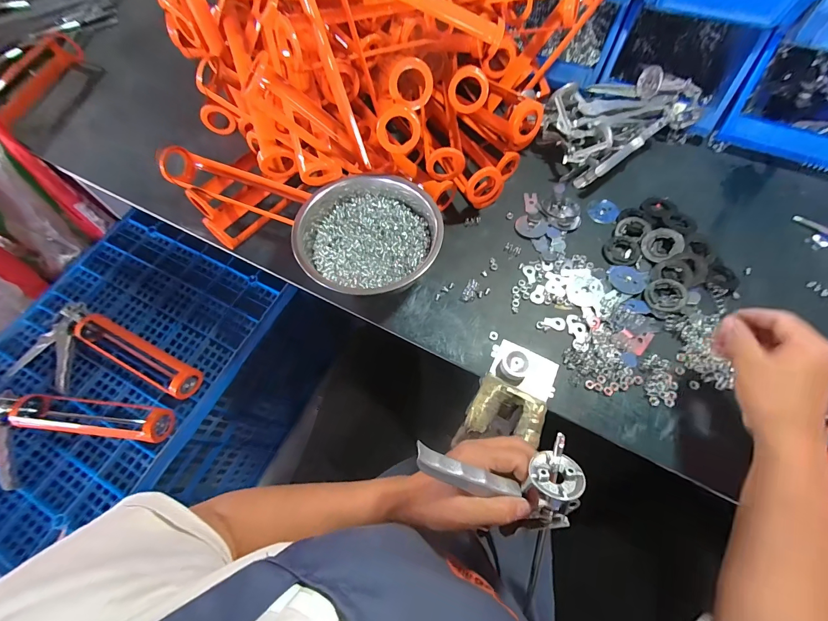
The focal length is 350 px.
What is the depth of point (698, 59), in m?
0.528
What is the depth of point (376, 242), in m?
0.437
